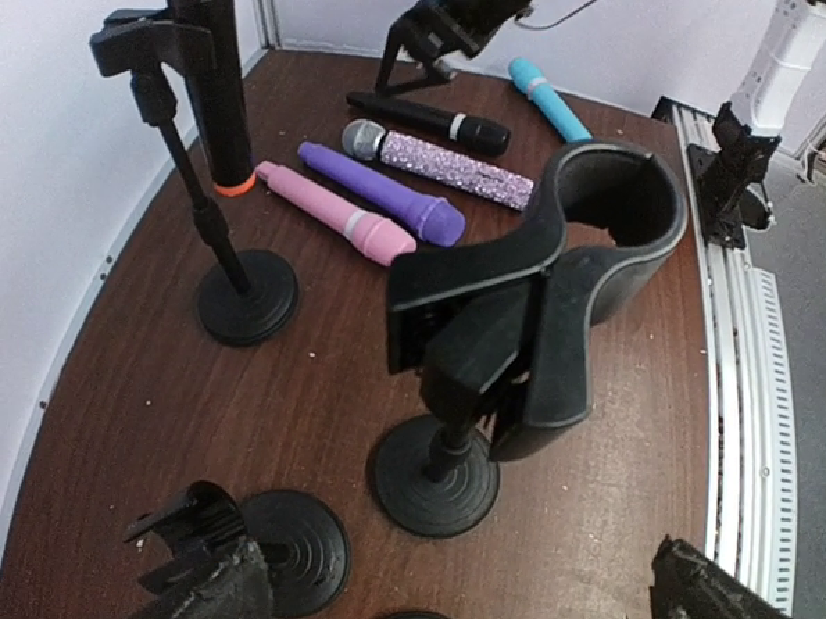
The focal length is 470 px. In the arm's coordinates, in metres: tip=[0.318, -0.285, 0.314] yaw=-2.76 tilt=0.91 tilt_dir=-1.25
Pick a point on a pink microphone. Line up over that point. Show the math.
Pink microphone: pixel (375, 233)
Going straight down, the gripper lands at: (434, 561)
Gap right in the image ≈ -0.068 m
Gap up in the image ≈ 0.301 m
Image right, in the arm's axes = (cos(yaw), sin(yaw)) = (cos(-2.76), sin(-2.76)) = (-0.928, -0.372)
Image up, in the arm's axes = (-sin(yaw), cos(yaw)) = (0.372, -0.928)
Move = gap right × image right + gap up × image up = -0.068 × (-0.928, -0.372) + 0.301 × (0.372, -0.928) = (0.175, -0.254) m
New position = tip + move = (0.318, -0.285) + (0.175, -0.254) = (0.493, -0.539) m
Length of the move = √(0.175² + (-0.254)²) = 0.308 m
Lined up already (within 0.02 m)? 0.308 ≥ 0.02, so no
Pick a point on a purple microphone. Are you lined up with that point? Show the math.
Purple microphone: pixel (436, 222)
Going straight down, the gripper lands at: (434, 561)
Gap right in the image ≈ -0.007 m
Gap up in the image ≈ 0.321 m
Image right, in the arm's axes = (cos(yaw), sin(yaw)) = (cos(-2.76), sin(-2.76)) = (-0.928, -0.372)
Image up, in the arm's axes = (-sin(yaw), cos(yaw)) = (0.372, -0.928)
Move = gap right × image right + gap up × image up = -0.007 × (-0.928, -0.372) + 0.321 × (0.372, -0.928) = (0.126, -0.295) m
New position = tip + move = (0.318, -0.285) + (0.126, -0.295) = (0.444, -0.580) m
Length of the move = √(0.126² + (-0.295)²) = 0.321 m
Lined up (within 0.02 m)? 0.321 ≥ 0.02, so no
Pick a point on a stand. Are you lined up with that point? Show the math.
Stand: pixel (436, 482)
Going straight down, the gripper lands at: (434, 561)
Gap right in the image ≈ 0.000 m
Gap up in the image ≈ 0.067 m
Image right, in the arm's axes = (cos(yaw), sin(yaw)) = (cos(-2.76), sin(-2.76)) = (-0.928, -0.372)
Image up, in the arm's axes = (-sin(yaw), cos(yaw)) = (0.372, -0.928)
Move = gap right × image right + gap up × image up = 0.000 × (-0.928, -0.372) + 0.067 × (0.372, -0.928) = (0.025, -0.062) m
New position = tip + move = (0.318, -0.285) + (0.025, -0.062) = (0.343, -0.347) m
Length of the move = √(0.025² + (-0.062)²) = 0.067 m
Lined up (within 0.02 m)? 0.067 ≥ 0.02, so no
